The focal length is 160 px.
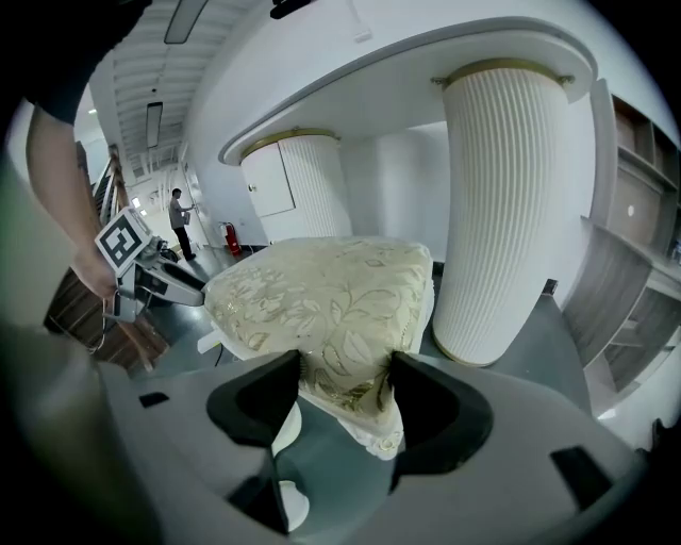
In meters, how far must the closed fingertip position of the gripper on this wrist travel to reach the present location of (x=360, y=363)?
0.02

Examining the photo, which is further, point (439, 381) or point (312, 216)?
point (312, 216)

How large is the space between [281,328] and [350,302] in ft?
0.20

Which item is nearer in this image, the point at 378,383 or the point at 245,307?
the point at 378,383

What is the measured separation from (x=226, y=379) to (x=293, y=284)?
4.08 inches

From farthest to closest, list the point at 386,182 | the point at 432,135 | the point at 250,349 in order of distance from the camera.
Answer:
the point at 386,182 → the point at 432,135 → the point at 250,349

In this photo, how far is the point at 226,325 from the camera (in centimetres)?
14.6

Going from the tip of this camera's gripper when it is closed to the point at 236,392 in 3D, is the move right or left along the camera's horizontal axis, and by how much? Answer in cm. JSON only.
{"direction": "left", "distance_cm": 3.8}

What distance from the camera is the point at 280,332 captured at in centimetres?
12.4

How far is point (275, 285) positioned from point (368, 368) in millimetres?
118

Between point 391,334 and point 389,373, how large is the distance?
0.03 m

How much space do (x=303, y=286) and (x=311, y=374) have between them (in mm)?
77

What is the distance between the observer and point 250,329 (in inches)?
5.21

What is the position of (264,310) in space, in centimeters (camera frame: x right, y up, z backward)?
(-7.3, -3.8, -14.2)

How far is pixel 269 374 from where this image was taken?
0.07m

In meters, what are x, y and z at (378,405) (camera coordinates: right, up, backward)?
(0.028, -0.100, -0.098)

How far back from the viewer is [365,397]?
0.10 metres

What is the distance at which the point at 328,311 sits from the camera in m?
0.13

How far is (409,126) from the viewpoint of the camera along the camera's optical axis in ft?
1.49

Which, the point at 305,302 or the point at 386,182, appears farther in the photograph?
the point at 386,182

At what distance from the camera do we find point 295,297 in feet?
0.47

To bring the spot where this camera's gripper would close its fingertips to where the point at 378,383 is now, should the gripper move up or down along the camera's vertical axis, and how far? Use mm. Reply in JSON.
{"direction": "down", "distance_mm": 27}

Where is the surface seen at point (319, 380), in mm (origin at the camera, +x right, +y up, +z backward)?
(-16, -82, -105)

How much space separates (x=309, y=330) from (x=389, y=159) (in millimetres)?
716

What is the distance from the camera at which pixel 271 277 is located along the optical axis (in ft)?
0.57

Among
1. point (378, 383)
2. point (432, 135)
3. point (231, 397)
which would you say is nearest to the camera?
point (231, 397)

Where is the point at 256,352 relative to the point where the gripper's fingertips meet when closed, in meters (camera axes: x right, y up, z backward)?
(-0.065, -0.018, -0.014)
